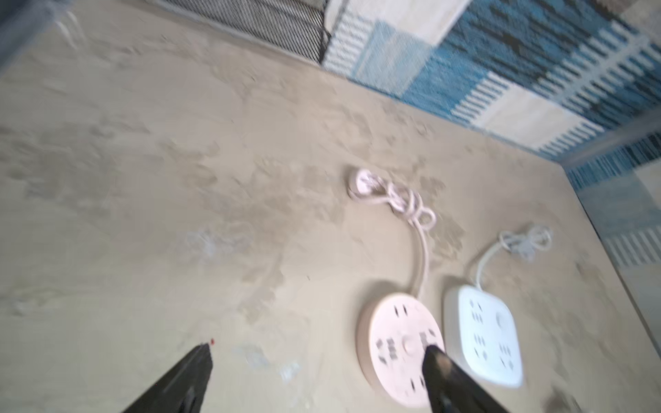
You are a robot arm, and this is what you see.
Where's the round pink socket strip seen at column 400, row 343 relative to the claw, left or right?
right
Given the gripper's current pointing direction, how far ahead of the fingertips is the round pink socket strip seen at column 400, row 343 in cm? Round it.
~10 cm
